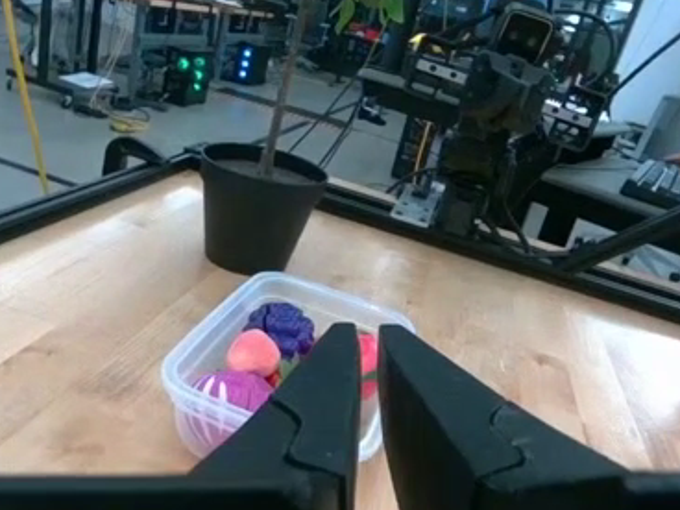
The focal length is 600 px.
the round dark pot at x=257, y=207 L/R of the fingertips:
left
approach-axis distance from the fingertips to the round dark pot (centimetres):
41.0
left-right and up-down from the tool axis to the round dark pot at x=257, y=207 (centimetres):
left 6.4; down 8.8
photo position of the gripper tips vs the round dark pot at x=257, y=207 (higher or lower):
lower
